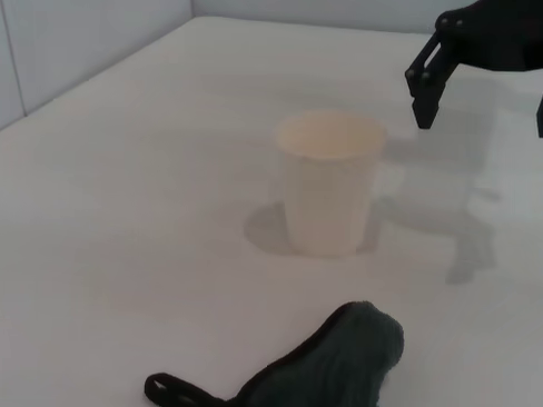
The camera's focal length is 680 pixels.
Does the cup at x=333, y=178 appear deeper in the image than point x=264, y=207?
no
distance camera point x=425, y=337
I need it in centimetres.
38.5 cm
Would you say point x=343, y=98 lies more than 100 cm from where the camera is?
no
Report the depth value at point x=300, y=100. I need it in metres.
0.686 m
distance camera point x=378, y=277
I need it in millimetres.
434 mm
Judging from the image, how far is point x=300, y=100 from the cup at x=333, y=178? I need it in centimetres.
28.6 cm
